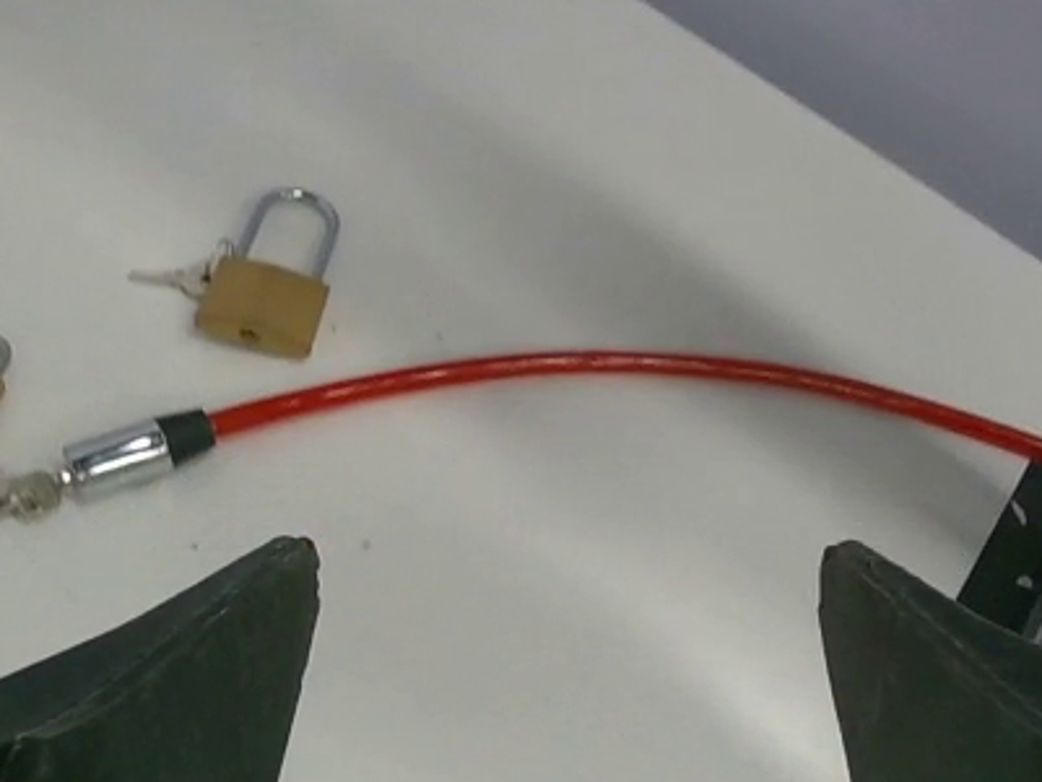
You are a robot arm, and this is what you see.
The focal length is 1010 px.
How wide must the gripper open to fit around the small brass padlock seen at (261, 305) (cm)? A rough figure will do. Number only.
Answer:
5
